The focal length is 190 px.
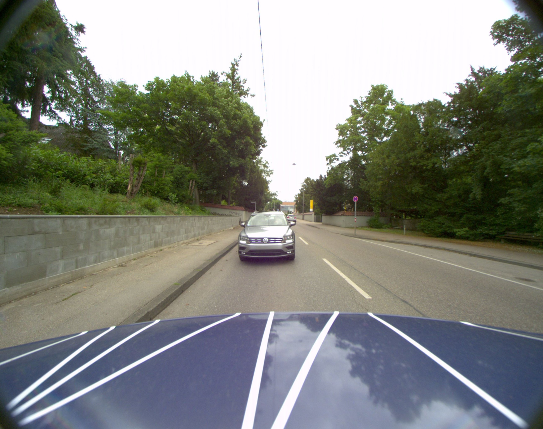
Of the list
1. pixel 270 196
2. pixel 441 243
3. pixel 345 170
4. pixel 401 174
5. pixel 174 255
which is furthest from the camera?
pixel 270 196

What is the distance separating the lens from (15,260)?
288 centimetres

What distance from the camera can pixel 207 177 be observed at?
18.3m

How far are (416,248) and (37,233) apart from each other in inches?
532

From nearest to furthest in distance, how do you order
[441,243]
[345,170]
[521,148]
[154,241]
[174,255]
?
[154,241] < [174,255] < [521,148] < [441,243] < [345,170]

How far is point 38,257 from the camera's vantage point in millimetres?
3182

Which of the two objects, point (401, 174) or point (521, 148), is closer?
point (521, 148)

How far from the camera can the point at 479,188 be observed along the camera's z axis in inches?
404

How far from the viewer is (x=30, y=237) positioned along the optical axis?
3.05 m

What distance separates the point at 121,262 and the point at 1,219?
88.8 inches

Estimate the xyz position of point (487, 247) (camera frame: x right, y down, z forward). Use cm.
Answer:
(1115, 162, 990)

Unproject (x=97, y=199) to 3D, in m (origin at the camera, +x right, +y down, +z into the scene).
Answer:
(-5.93, -0.56, 6.48)

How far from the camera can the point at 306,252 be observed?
804cm

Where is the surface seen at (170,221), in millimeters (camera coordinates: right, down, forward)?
(-3873, 180, 7226)

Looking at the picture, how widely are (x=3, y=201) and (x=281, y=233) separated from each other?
22.4 feet

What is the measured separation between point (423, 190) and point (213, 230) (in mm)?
15225

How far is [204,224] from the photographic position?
1090cm

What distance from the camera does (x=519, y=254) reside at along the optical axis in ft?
27.6

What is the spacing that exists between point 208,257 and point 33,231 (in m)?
4.14

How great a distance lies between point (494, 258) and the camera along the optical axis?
7571 mm

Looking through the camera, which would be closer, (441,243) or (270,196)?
(441,243)

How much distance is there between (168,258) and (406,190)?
53.8 feet
